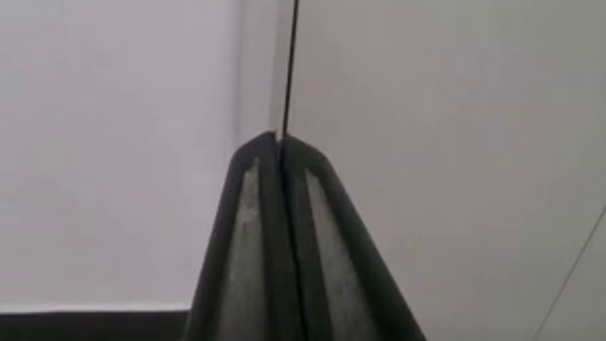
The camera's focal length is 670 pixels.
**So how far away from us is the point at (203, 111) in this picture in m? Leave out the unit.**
0.812

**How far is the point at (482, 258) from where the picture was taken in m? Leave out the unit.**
0.602

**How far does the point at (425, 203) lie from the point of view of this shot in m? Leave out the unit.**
0.546

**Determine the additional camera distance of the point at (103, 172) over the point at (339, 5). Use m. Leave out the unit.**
0.432

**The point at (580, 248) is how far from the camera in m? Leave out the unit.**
0.612

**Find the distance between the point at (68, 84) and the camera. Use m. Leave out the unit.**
0.763

